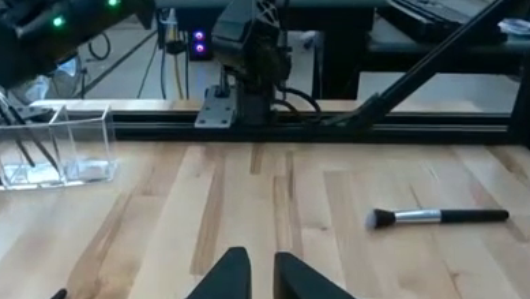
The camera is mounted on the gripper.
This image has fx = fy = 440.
Tell the distance of the fingers tips to the thin dark handle at (454,216). Report lengths in millimeters. No need to be exact.

379 mm.

Tell the distance of the fingers tips to the makeup brush at (380,220). Report lengths in millimeters. No need to be exact.

339 mm.

